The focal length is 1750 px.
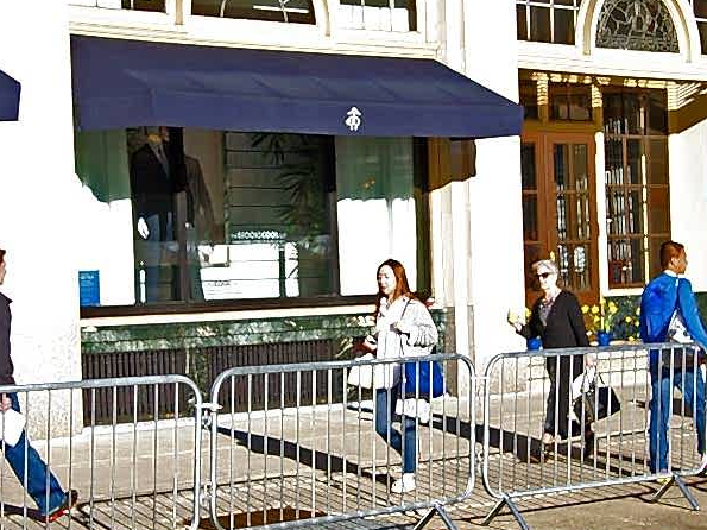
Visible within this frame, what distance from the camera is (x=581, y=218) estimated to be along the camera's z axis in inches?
799

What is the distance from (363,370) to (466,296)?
6.34 metres

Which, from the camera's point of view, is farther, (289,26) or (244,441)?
(289,26)

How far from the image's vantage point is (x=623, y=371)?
477 inches

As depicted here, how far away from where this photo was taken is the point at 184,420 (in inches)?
427

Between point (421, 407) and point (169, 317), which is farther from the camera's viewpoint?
point (169, 317)

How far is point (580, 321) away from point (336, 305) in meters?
4.45

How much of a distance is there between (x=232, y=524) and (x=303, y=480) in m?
1.67

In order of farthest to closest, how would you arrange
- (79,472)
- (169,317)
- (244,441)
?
1. (169,317)
2. (79,472)
3. (244,441)

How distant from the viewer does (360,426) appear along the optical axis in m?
10.7

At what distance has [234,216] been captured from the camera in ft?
54.6

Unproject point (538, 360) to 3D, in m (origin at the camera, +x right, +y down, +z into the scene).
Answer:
(1.76, 0.91, 16.54)

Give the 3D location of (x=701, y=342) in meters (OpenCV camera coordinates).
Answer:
(2.43, 0.54, 12.13)

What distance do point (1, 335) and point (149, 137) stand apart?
5839 mm

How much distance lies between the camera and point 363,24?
56.1 ft

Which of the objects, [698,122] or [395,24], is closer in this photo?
[395,24]

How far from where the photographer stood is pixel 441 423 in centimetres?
1523

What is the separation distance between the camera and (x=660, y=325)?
40.8 feet

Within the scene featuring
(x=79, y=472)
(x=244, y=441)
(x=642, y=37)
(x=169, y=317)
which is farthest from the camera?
(x=642, y=37)

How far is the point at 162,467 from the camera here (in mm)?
11971

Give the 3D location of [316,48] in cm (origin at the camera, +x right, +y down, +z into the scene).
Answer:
(-35, -205, 1658)

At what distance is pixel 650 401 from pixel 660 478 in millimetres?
691

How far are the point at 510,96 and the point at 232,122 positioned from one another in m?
3.71
